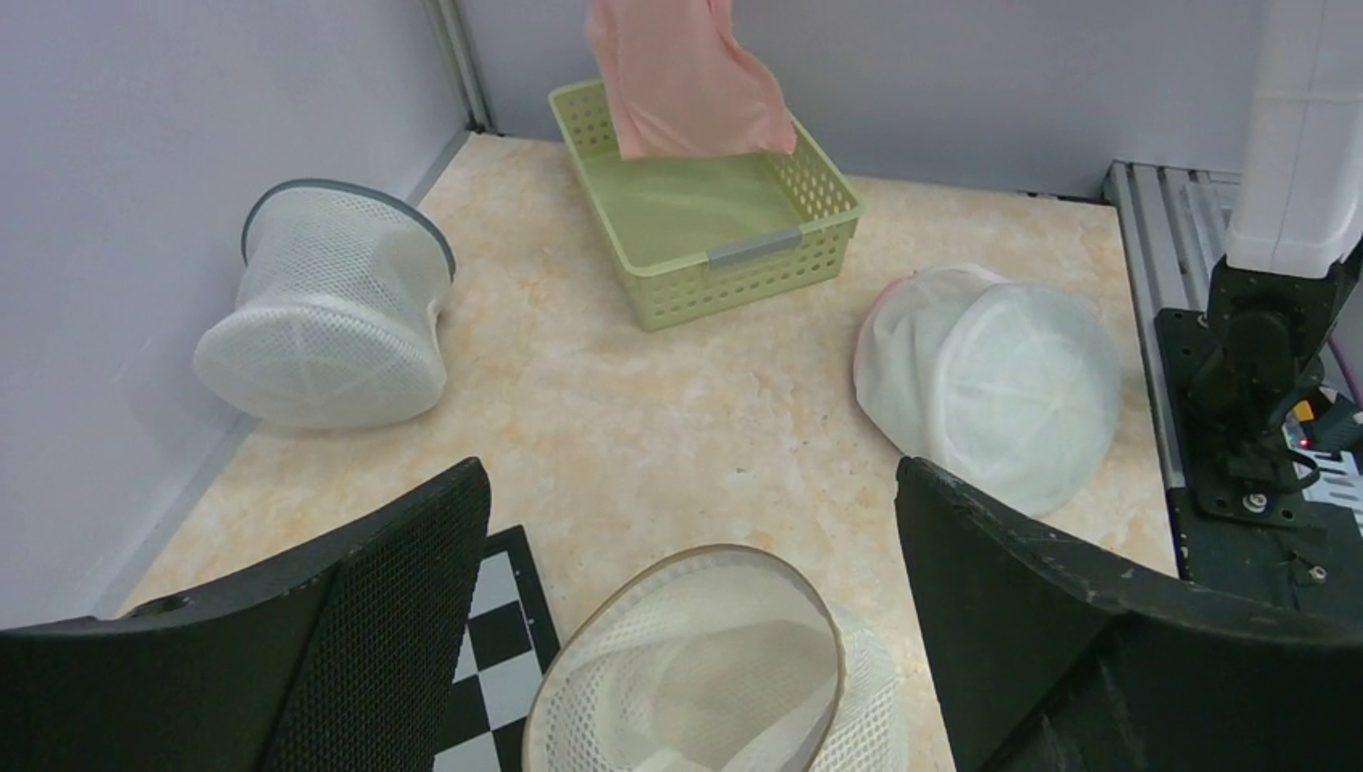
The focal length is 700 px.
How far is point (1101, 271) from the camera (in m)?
0.634
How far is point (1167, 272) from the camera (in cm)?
62.5
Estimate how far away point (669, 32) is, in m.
0.554
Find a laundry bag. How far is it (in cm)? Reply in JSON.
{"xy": [319, 357], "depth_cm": 46.1}
